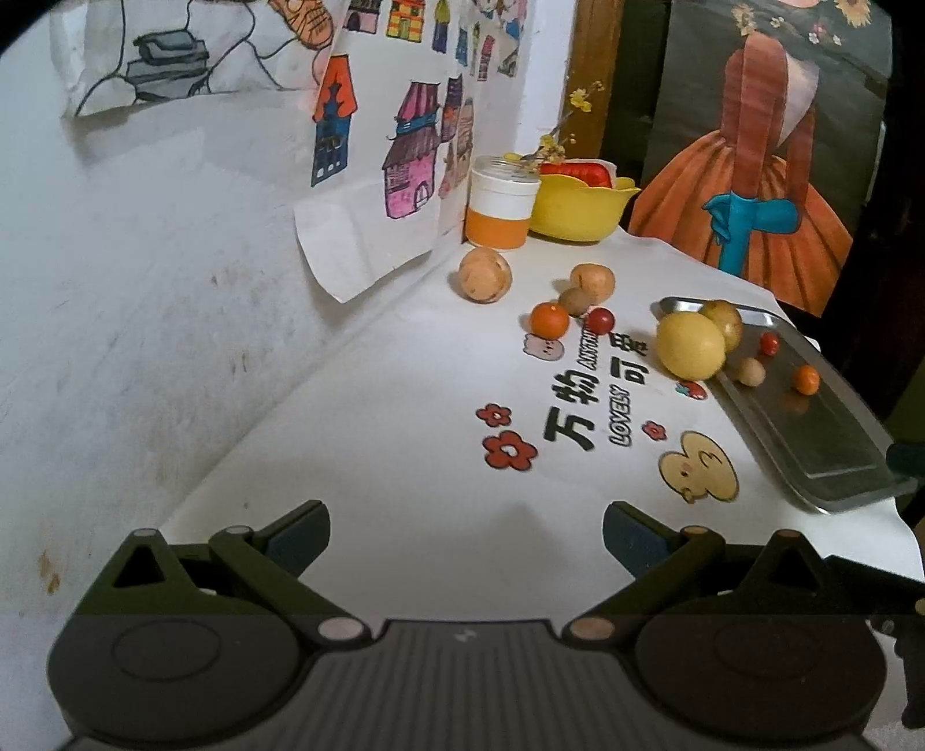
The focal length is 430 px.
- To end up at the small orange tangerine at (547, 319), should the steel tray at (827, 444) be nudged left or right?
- Left.
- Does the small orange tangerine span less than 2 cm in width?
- No.
